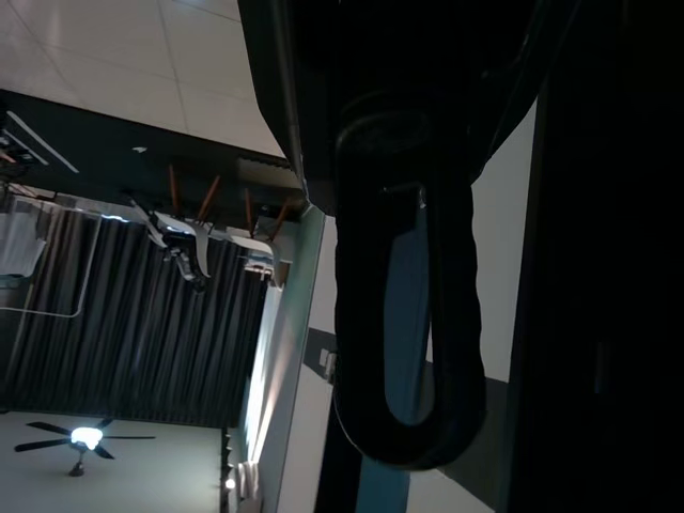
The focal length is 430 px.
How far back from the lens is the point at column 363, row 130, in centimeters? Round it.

7 centimeters

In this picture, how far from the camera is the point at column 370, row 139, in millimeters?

66 millimeters

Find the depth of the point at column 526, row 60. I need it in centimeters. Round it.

6 centimeters

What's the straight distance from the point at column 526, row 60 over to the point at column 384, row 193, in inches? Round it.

1 inch

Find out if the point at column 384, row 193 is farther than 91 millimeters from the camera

no

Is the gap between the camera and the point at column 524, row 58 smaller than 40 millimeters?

no

